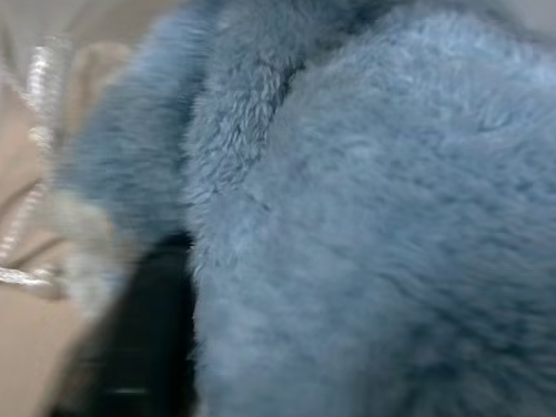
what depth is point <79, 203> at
approximately 3.4 in
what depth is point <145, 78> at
approximately 3.5 in
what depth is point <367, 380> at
approximately 2.4 in
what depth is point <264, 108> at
approximately 3.0 in
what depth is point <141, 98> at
approximately 3.4 in
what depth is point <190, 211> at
approximately 3.1 in
